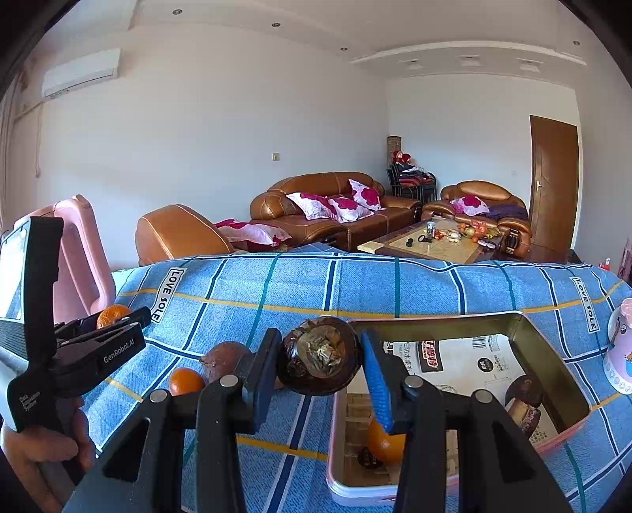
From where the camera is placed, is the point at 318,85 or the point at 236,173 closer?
the point at 236,173

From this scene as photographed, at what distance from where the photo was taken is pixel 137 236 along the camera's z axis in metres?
1.273

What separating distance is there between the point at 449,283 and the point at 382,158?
13.773 feet

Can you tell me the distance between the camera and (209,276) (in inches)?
12.26

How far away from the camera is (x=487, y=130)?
2.674 meters

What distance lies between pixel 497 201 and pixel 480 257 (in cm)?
225.0

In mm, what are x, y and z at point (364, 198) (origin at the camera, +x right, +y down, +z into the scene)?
(553, -887, 2822)

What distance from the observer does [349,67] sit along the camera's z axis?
2.775m

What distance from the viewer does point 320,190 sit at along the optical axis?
2.625 metres

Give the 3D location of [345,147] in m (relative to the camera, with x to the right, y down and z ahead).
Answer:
(0.377, -1.792, 3.160)

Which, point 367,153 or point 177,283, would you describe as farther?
point 367,153

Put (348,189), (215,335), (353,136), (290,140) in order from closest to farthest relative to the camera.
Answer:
(215,335), (290,140), (348,189), (353,136)

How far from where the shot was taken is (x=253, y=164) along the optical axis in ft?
7.589

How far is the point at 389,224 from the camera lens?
2567 mm

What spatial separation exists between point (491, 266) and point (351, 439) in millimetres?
275

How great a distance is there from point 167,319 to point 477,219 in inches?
121.01

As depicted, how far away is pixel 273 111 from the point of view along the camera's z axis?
2.257m

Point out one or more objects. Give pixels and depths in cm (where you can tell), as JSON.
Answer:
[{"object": "purple-brown fruit", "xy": [222, 359], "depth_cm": 17.6}, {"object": "pink cup", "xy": [620, 347]}, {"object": "pink tin box", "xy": [434, 322], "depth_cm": 20.9}, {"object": "mandarin", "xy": [111, 314]}, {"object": "dark brown wrinkled fruit", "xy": [320, 355], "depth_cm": 10.0}]
